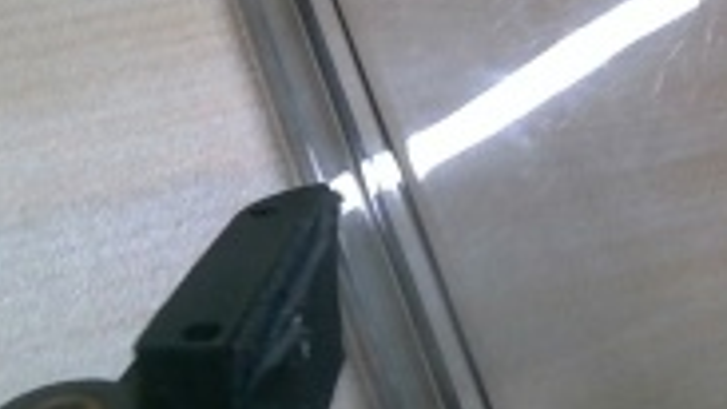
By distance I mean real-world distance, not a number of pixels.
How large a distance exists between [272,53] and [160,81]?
0.015m

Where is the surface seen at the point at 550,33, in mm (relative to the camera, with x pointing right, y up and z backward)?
(29, 26, -129)

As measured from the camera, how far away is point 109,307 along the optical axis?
10.4 cm

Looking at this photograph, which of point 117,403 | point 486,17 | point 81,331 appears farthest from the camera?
point 486,17

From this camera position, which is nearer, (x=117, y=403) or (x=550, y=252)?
(x=117, y=403)

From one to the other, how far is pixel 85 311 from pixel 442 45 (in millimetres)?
59

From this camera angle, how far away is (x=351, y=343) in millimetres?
109

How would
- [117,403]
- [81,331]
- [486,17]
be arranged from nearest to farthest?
[117,403] → [81,331] → [486,17]

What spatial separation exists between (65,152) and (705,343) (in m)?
0.089

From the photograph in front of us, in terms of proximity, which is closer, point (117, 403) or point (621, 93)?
point (117, 403)

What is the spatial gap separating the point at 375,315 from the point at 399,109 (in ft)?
0.095

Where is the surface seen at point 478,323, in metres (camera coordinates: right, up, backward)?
(0.015, -0.016, -0.113)

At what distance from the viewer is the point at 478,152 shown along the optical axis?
0.120m

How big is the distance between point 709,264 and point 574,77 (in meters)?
0.035

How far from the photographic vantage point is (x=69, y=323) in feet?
0.337

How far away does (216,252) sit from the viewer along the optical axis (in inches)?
3.08

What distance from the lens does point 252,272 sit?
0.073m

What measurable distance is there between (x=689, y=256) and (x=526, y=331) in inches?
1.15

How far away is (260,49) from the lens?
118 mm

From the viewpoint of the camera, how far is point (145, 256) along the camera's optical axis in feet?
0.349

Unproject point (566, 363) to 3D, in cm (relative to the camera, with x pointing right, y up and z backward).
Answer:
(2.7, -2.1, -11.4)

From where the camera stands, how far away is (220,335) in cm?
6.4
